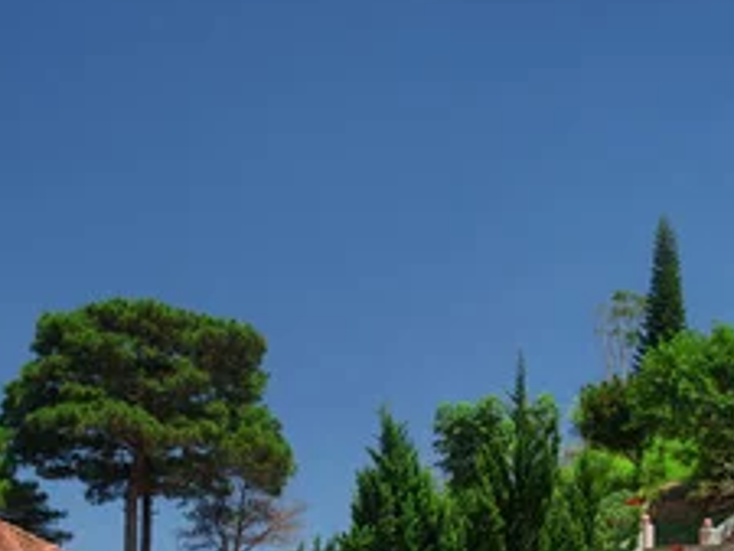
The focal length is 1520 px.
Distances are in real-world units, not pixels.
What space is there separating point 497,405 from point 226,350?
986 centimetres

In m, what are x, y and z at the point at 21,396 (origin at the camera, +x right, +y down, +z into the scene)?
(-9.06, 3.26, 42.02)

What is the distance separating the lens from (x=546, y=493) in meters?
26.0

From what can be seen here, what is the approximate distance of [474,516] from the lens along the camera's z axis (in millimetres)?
25944

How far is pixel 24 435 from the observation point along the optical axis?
136 feet

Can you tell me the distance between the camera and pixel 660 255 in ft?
211

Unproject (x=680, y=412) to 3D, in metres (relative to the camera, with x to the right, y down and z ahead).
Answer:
(8.27, 3.61, 39.58)

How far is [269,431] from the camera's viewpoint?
43.1 metres

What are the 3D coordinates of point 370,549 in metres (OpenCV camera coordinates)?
(0.06, 5.52, 30.65)

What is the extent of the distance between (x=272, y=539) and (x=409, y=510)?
1336 centimetres

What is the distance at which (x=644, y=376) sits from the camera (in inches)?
1732

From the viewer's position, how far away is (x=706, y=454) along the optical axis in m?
38.7

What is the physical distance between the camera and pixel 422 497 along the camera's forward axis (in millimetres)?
31199

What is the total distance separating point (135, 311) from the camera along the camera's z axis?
41.9m
